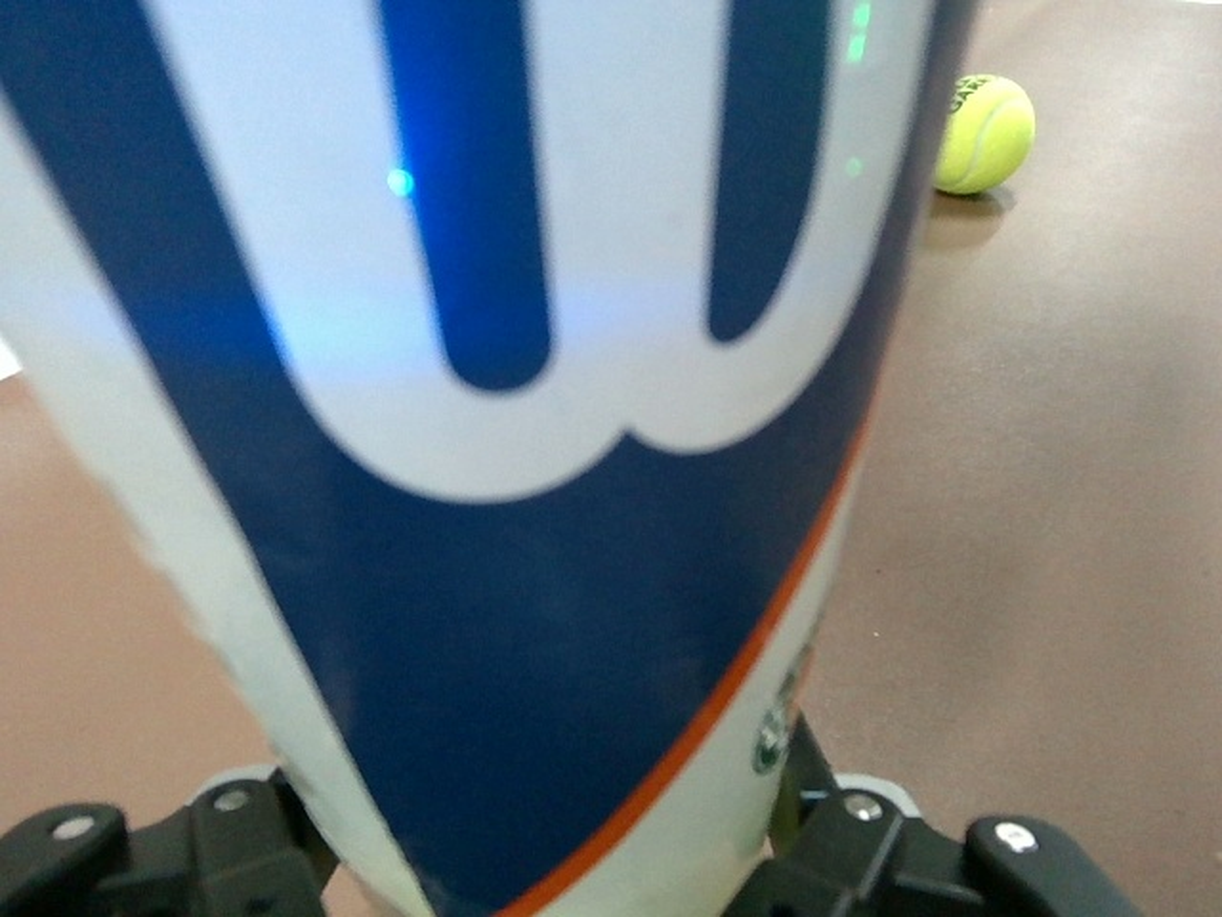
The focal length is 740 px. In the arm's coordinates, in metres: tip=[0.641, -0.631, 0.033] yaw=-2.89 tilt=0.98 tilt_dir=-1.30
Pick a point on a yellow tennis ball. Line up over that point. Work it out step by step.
Yellow tennis ball: at (990, 128)
Going straight down, the gripper lands at: (582, 816)
Error right in the picture ~ 0.231 m
Error up in the picture ~ 0.357 m
Picture right, in the arm's axes = (cos(yaw), sin(yaw)) = (cos(-2.89), sin(-2.89)) = (-0.969, -0.249)
Picture up, in the arm's axes = (-sin(yaw), cos(yaw)) = (0.249, -0.969)
Move = error right * picture right + error up * picture up = 0.231 * (-0.969, -0.249) + 0.357 * (0.249, -0.969) = (-0.135, -0.403) m
New position = tip + move = (0.641, -0.631) + (-0.135, -0.403) = (0.506, -1.034) m
Distance to move = sqrt((-0.135)**2 + (-0.403)**2) = 0.425 m
Lined up already (within 0.02 m)? 0.425 >= 0.02, so no
